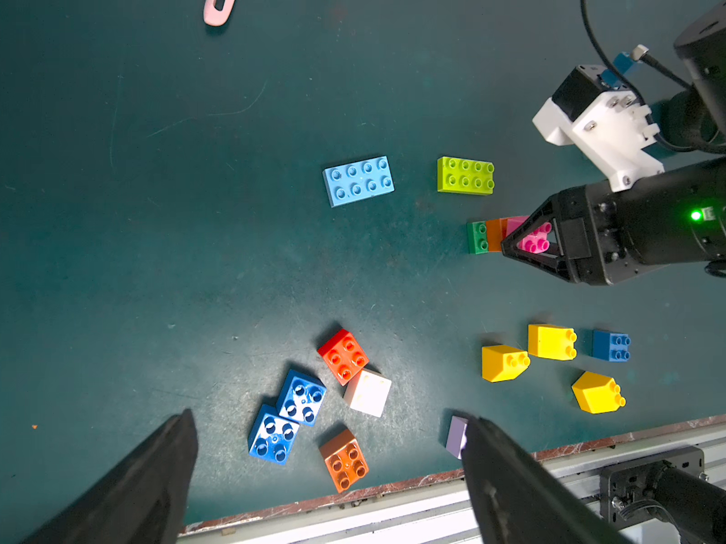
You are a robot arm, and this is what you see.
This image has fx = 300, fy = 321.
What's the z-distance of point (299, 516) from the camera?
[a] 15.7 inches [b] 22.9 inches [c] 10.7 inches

[c] 10.7 inches

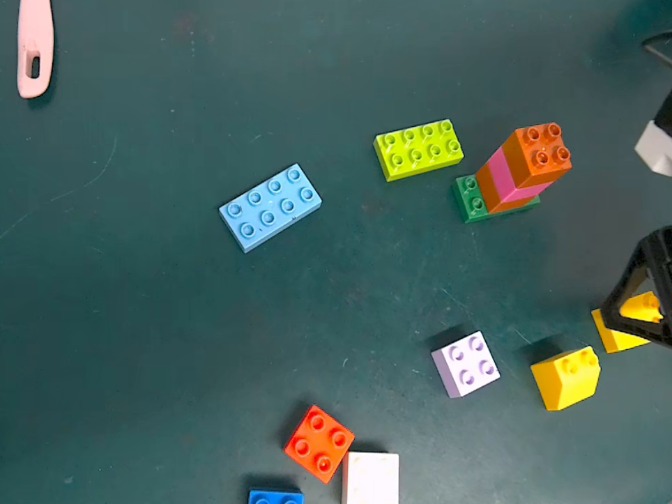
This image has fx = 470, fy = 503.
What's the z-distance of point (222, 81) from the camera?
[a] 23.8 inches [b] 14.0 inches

[b] 14.0 inches

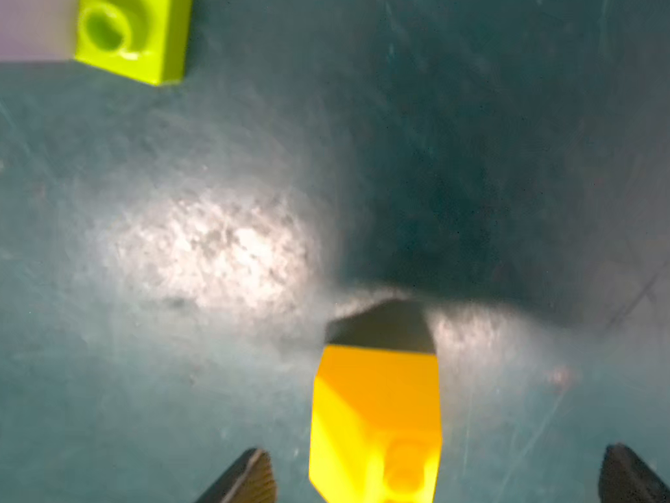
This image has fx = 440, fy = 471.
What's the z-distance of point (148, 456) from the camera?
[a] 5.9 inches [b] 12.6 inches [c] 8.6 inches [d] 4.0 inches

[a] 5.9 inches

